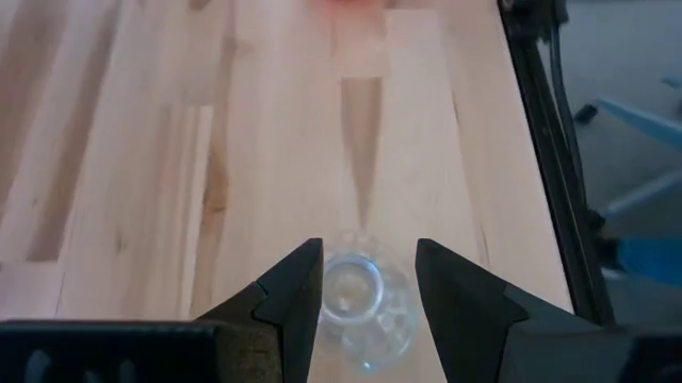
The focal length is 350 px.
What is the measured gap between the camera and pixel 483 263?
219mm

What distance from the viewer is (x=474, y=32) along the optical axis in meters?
0.283

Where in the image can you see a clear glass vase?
[364, 312]

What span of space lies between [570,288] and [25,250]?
1.142ft

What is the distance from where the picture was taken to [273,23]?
0.933ft

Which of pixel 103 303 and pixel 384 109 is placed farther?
pixel 384 109

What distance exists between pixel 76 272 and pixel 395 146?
0.224 meters

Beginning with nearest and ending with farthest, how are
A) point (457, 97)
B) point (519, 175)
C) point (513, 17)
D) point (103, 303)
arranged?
1. point (103, 303)
2. point (519, 175)
3. point (457, 97)
4. point (513, 17)

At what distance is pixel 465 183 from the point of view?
23.7 cm

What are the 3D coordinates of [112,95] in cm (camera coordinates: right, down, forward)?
(-17.5, -7.6, 26.0)

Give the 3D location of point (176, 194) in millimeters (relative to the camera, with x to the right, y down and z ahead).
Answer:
(-113, -1, 233)

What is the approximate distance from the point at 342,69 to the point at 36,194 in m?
0.232

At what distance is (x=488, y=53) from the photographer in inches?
10.83

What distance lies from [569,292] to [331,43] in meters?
0.247

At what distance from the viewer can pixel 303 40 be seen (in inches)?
10.95

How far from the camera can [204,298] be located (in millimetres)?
211

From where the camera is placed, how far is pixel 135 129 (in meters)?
0.250

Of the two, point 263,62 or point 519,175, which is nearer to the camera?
point 519,175
